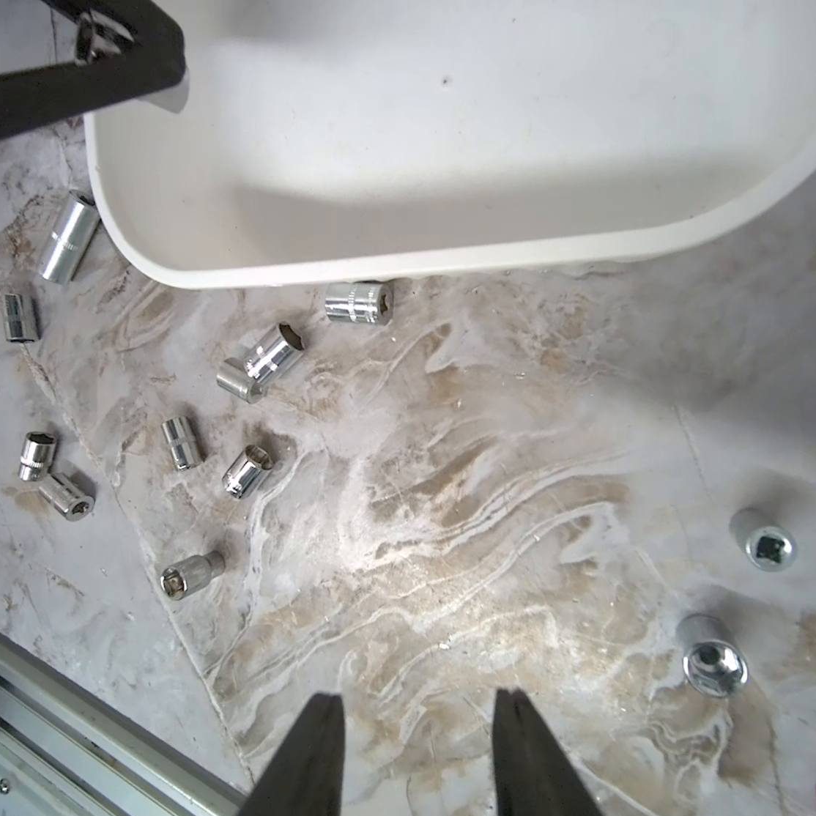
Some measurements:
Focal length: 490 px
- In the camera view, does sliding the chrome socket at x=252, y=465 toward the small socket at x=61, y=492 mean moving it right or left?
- left
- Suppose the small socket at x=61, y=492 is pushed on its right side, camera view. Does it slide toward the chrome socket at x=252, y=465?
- no
